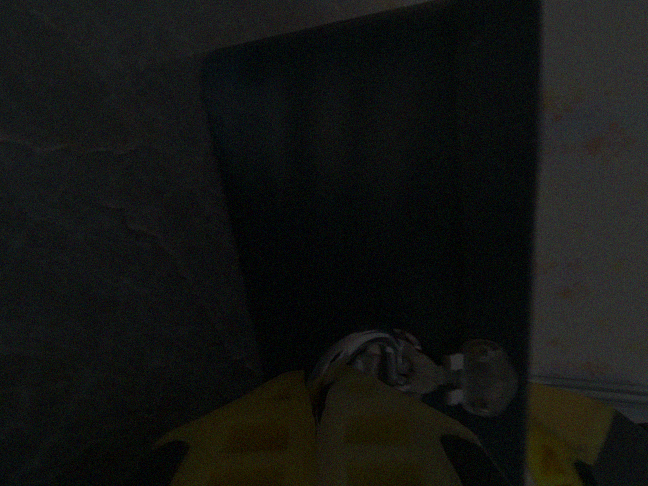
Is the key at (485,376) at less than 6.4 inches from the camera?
yes
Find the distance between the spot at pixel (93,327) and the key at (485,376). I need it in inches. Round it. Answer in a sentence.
I'd say 3 inches.
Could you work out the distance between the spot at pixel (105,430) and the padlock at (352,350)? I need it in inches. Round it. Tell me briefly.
About 2 inches.
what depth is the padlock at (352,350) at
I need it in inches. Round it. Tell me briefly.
Around 3 inches.
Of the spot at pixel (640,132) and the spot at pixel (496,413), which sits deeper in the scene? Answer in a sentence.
That's the spot at pixel (640,132).
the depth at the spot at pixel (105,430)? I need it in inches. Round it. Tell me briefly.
3 inches.
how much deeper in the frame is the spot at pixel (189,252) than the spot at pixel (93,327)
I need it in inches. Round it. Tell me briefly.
1 inch more distance.
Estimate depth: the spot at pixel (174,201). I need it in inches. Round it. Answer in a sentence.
It's 4 inches away.
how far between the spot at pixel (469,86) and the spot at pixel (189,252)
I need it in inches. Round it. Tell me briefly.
Estimated: 3 inches.
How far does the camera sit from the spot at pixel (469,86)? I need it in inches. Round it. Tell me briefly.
3 inches or so.
